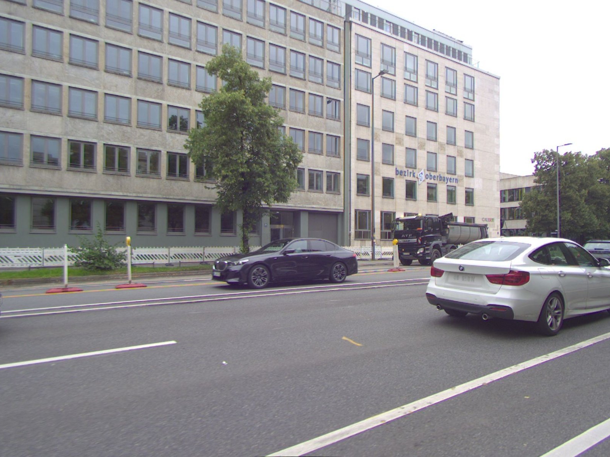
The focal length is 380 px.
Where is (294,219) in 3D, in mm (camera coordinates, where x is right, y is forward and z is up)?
(-876, 30812, 729)

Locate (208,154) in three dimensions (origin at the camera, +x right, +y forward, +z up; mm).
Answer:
(-5039, 19515, 3724)

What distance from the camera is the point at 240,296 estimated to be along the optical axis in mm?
8631

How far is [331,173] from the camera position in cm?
3173

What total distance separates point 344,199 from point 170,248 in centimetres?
1543

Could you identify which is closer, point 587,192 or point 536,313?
point 536,313

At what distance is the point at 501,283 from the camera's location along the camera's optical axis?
17.2ft

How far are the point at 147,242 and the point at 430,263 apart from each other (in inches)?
874

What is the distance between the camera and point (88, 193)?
22501mm

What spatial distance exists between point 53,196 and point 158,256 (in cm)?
677

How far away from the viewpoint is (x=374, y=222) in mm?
34219

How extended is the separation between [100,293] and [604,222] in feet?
251

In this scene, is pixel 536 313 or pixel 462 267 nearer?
pixel 462 267

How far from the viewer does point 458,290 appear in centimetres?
528

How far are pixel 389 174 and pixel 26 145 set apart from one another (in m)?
27.5

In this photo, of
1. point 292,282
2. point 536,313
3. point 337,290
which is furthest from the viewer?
point 292,282

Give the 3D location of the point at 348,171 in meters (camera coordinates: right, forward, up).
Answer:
(3.74, 32.55, 4.71)

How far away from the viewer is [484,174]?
141ft

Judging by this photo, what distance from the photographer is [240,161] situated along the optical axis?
19.7 meters

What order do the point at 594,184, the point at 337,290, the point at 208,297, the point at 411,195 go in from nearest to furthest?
1. the point at 208,297
2. the point at 337,290
3. the point at 411,195
4. the point at 594,184

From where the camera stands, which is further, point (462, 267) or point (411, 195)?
point (411, 195)

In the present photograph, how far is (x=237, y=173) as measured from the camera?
19.2 meters

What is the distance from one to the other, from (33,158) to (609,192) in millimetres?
82988
